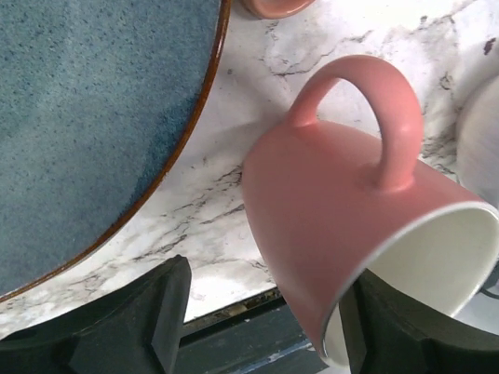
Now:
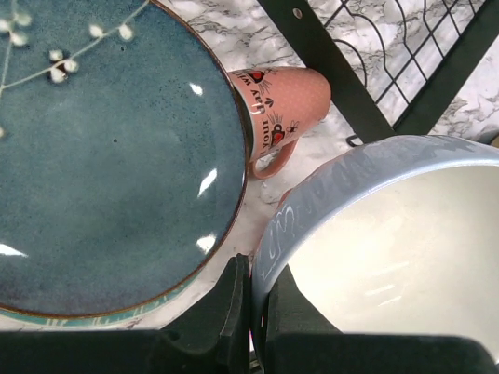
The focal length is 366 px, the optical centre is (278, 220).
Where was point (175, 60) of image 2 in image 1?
out of view
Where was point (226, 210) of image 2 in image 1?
[169, 103]
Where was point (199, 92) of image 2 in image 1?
out of view
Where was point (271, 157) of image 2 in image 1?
out of view
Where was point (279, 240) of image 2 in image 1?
moved
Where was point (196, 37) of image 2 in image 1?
out of view
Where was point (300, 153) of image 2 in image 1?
out of view
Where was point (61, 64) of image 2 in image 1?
out of view
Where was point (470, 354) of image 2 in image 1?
on the gripper
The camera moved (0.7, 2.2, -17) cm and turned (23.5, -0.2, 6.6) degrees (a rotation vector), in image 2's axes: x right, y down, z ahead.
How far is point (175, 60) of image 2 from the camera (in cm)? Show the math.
Match in image 1: out of view, so can't triangulate
Depth by eye ≈ 24.4 cm
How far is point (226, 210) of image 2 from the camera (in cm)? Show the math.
Match in image 1: (169, 103)
Lens distortion: small
With the camera's turn undone = (169, 103) rotated by (-23.5, 0.2, -6.6) degrees = (171, 269)
Shift in y = 269 − 210 = 59 px
Pixels from centre = 269 − 220 = 49 px
Depth = (focal length × move down − pixels from centre × move ahead) ÷ shift = (366 × 2.2 − 49 × (-17)) ÷ 59 = (805.2 − (-833)) ÷ 59 = 1638.2 ÷ 59 = 27.8 cm
